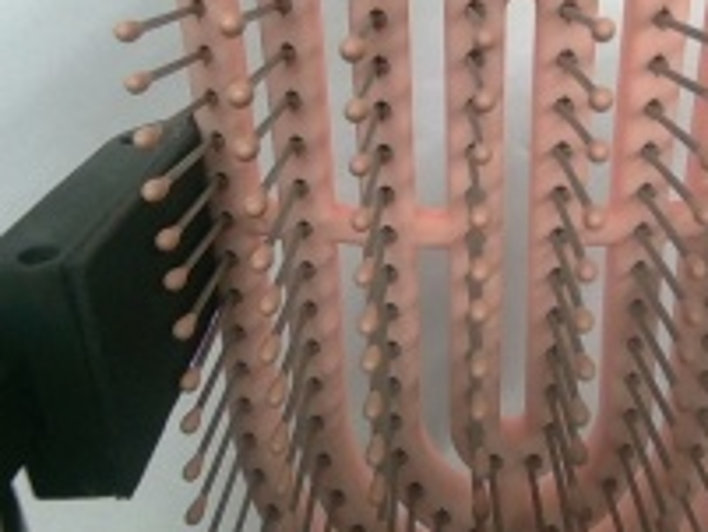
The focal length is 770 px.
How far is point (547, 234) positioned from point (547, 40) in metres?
0.025

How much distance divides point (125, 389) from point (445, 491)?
0.049m

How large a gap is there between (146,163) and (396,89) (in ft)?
0.097

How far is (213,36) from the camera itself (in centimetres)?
8.8

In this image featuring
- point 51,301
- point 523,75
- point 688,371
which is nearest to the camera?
point 51,301

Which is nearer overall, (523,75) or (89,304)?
(89,304)

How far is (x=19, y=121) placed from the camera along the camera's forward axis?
0.162 metres

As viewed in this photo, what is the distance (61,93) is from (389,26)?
9.6 cm

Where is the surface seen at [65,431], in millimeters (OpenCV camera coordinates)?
(-28, 16, 81)

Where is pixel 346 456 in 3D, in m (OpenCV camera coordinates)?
(-0.001, 0.026, 0.108)

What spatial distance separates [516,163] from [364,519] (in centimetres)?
7.5

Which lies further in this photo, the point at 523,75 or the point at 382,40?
the point at 523,75

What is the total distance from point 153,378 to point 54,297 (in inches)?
0.69

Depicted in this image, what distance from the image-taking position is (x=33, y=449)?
82 millimetres

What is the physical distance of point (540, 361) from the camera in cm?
10.3

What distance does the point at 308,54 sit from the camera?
0.302 ft

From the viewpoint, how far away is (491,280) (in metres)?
0.098

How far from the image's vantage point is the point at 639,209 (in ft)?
0.307

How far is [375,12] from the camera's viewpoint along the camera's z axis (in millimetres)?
89

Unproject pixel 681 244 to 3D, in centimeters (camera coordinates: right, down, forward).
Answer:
(4.2, -0.3, 9.3)

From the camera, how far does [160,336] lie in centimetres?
8.9

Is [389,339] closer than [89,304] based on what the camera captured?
No

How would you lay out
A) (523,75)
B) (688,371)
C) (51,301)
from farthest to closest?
(523,75) → (688,371) → (51,301)
